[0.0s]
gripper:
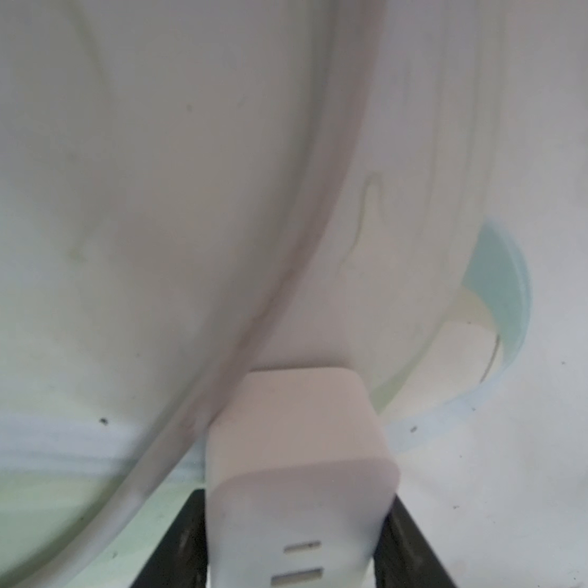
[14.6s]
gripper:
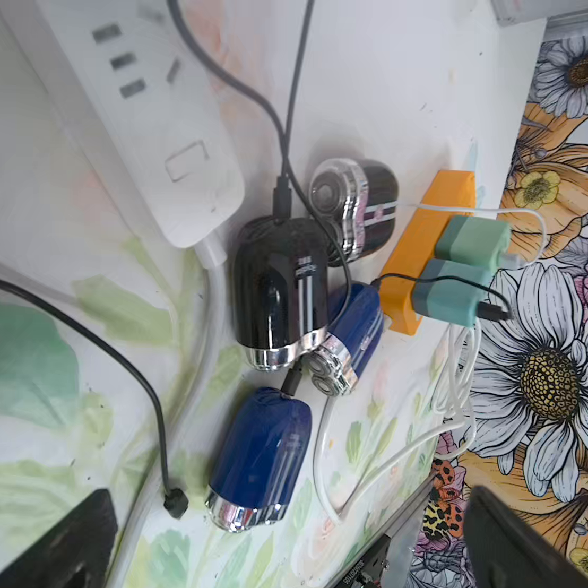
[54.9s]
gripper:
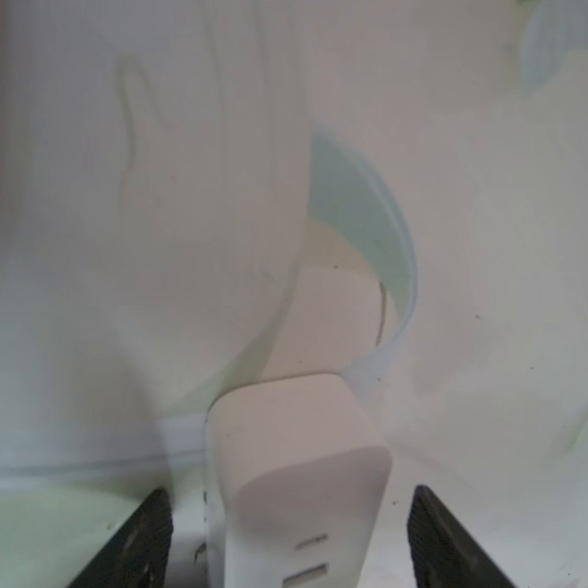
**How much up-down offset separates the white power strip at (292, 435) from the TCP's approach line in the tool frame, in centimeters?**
Up 3.1 cm.

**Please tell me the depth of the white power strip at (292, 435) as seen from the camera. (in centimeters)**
7.6 cm.

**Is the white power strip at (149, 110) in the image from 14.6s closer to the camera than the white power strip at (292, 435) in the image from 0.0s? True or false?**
False.

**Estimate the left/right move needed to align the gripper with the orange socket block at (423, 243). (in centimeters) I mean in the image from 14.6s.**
Right 11.1 cm.

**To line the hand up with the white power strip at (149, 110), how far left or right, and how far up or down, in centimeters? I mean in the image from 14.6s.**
Left 4.4 cm, then up 8.9 cm.

